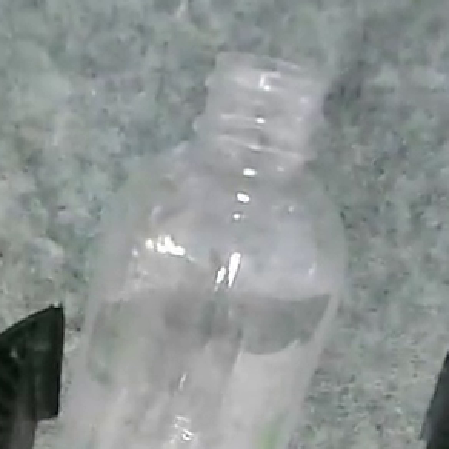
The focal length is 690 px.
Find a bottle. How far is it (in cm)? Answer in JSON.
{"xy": [220, 279], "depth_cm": 13.4}
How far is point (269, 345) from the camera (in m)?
0.141
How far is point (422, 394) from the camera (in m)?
0.161
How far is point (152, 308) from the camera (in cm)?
13.8
